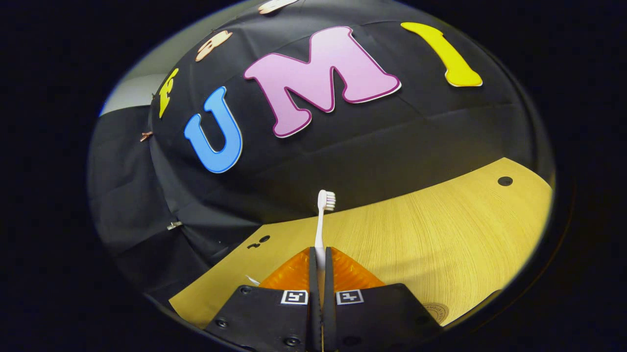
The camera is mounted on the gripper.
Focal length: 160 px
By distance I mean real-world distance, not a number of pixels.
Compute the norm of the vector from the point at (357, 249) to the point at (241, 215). The distance is about 568 mm.
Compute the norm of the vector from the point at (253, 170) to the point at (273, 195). The distance is about 130 mm.
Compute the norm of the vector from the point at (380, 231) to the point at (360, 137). The distance is about 276 mm.
